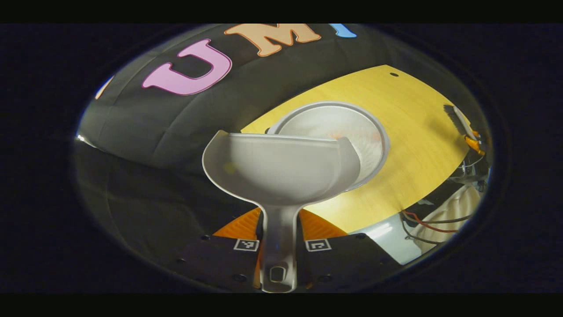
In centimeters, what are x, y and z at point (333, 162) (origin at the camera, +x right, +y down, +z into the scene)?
(6.4, 0.2, 18.2)

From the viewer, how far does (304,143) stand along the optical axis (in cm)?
19.8

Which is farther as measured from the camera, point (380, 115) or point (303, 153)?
point (380, 115)

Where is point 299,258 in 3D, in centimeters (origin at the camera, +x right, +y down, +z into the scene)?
(0.8, 6.2, 6.2)

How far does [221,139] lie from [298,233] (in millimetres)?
177

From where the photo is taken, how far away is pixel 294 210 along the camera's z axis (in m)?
0.12

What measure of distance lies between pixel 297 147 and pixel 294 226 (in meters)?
0.12

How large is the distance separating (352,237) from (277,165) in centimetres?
13.2

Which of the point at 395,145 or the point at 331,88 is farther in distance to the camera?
the point at 331,88

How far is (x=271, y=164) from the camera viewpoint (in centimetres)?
18.2

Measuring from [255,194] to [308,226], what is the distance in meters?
0.08

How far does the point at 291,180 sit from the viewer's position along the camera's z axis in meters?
0.17

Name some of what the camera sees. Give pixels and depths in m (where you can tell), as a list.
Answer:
- table (418, 127)
- dustpan (281, 169): 0.179 m
- garbage bin (378, 132)

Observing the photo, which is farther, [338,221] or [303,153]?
[338,221]

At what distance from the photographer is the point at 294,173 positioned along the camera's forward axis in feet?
0.57

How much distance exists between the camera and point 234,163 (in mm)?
184

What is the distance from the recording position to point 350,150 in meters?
0.18

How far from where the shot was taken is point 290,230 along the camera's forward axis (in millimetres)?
107
